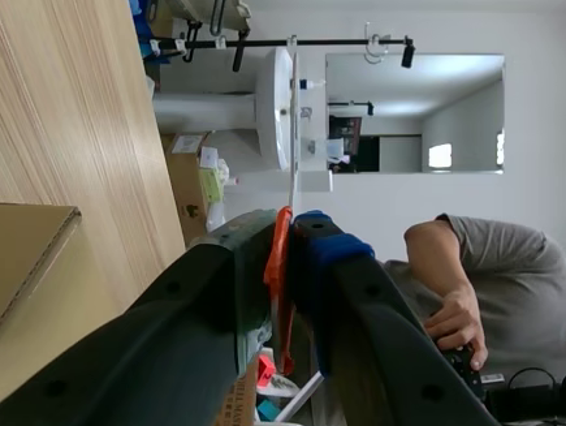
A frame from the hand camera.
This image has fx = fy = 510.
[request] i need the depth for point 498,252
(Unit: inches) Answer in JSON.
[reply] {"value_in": 36.5}
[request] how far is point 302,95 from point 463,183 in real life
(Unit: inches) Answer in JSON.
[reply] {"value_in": 34.9}
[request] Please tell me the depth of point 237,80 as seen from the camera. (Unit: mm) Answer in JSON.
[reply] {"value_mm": 2346}
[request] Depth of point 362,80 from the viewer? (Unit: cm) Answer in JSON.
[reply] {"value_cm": 254.8}
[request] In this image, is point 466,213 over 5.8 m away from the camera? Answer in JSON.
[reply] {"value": false}
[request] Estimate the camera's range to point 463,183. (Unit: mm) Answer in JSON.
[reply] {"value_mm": 2393}
